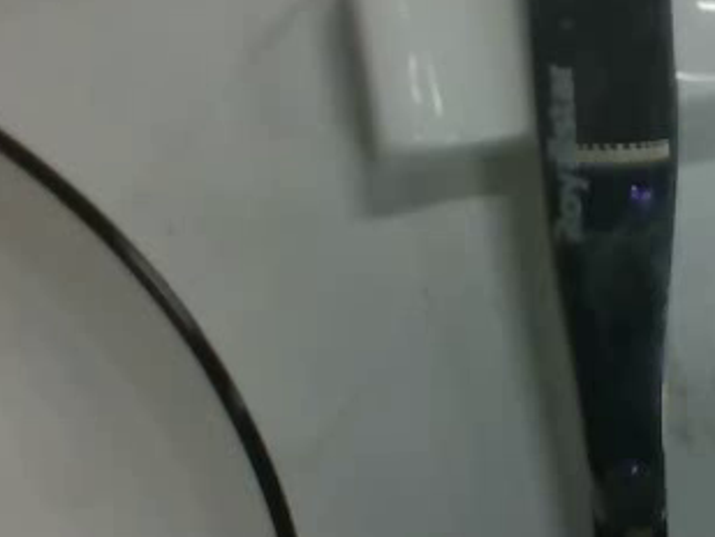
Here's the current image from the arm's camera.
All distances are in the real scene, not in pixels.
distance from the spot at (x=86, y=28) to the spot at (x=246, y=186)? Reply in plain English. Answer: They're about 32 millimetres apart.
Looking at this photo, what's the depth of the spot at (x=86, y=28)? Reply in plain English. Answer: Estimated at 209 millimetres.
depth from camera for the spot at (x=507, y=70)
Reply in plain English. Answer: I'd estimate 187 millimetres.
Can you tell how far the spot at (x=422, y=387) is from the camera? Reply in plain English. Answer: 202 millimetres or so.
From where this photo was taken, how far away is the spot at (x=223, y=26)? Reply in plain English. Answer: 207 millimetres or so.
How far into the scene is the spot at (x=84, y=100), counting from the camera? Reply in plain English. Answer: Looks like 209 millimetres.
